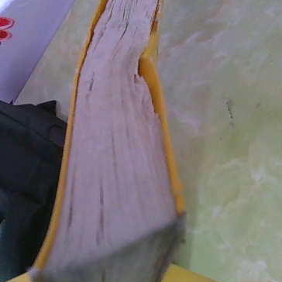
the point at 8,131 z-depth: 14.5 inches
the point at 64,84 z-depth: 17.3 inches
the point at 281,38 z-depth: 9.5 inches
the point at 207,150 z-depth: 10.7 inches
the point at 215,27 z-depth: 11.0 inches
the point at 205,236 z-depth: 10.3 inches
